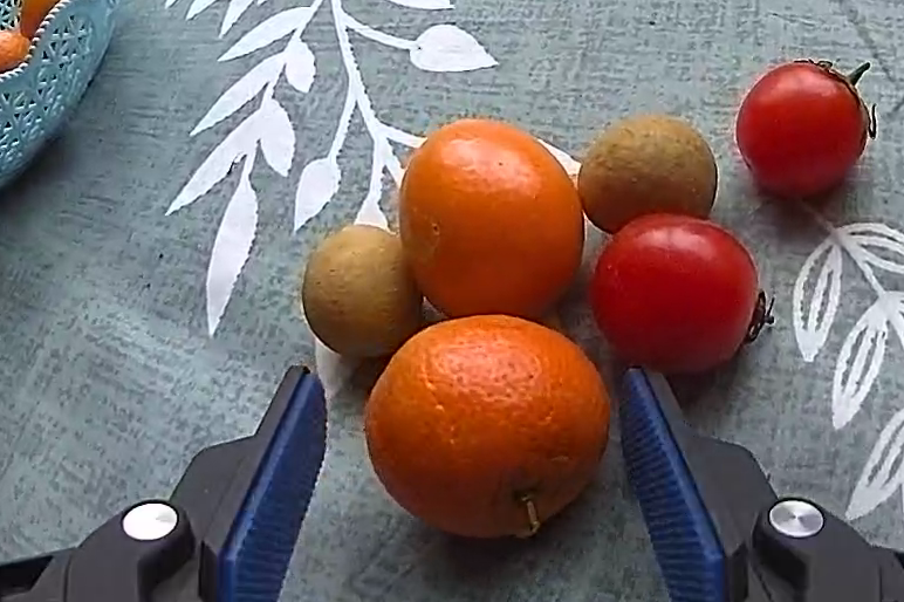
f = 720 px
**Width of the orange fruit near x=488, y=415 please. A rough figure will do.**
Probably around 37 mm.

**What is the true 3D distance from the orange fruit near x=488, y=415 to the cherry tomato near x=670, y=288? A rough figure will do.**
38 mm

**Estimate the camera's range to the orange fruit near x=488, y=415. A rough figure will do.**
Roughly 102 mm from the viewpoint.

